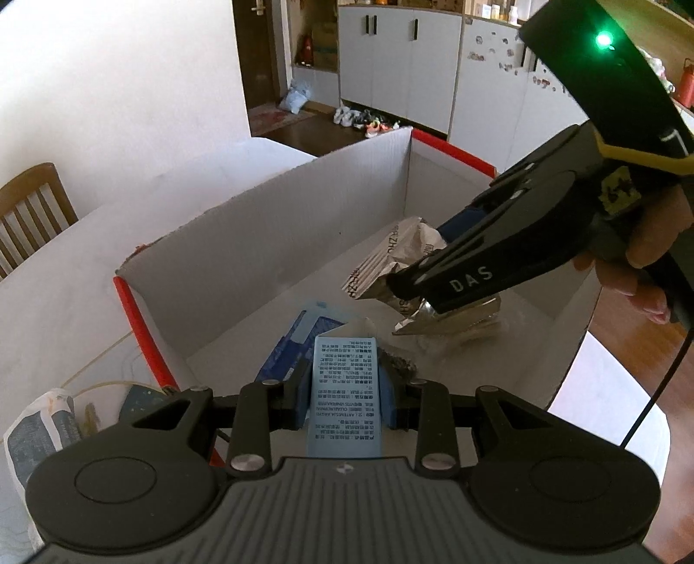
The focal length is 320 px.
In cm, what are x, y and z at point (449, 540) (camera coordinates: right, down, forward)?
(1.6, 4.0, 3.7)

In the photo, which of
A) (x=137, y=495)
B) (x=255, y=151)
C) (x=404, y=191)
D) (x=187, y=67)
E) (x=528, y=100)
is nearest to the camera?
(x=137, y=495)

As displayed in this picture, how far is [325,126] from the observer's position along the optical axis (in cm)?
229.2

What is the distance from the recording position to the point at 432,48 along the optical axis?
4.792 ft

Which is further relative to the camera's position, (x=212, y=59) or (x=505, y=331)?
(x=212, y=59)

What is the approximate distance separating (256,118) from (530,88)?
2.147m

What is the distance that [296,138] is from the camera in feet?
7.102

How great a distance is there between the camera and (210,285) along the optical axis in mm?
222

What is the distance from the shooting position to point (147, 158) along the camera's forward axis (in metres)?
0.904

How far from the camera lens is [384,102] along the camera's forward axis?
6.452ft

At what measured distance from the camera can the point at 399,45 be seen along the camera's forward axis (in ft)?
5.224

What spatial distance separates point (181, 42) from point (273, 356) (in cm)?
108.8

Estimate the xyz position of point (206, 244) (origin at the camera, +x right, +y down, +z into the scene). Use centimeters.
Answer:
(-9.3, -2.8, 20.1)

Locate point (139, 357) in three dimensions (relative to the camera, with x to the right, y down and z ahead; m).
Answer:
(-0.185, 0.064, 0.243)

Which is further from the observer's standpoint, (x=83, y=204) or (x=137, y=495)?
(x=83, y=204)

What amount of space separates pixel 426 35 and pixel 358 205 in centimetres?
185.0

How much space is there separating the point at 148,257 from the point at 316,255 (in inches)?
5.97

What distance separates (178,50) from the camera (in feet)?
2.410

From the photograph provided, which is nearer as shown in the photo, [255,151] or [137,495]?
[137,495]

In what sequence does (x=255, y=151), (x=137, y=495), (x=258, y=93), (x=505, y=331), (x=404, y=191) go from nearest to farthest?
1. (x=137, y=495)
2. (x=505, y=331)
3. (x=404, y=191)
4. (x=255, y=151)
5. (x=258, y=93)

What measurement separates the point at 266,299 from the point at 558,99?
5.521ft

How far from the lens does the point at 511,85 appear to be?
1277 mm

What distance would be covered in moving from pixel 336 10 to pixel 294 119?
1011mm
